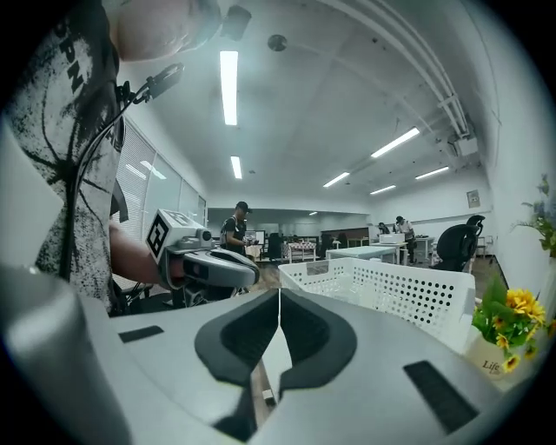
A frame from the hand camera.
Roughly how much farther back than point (286, 102) is point (381, 132), in cm? -> 44
Let me know the depth of point (355, 119). I need it in cm. -> 231
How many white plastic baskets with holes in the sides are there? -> Just one.
Please estimate how far the basket at (390, 290) lies from point (286, 102). I need it in cm. -> 317
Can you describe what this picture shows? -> A wide-angle view over a gripper in a bright office-like room, with a white plastic basket and a pot of yellow flowers on the right, a person holding a device close by on the left, and other people, desks and chairs in the background.
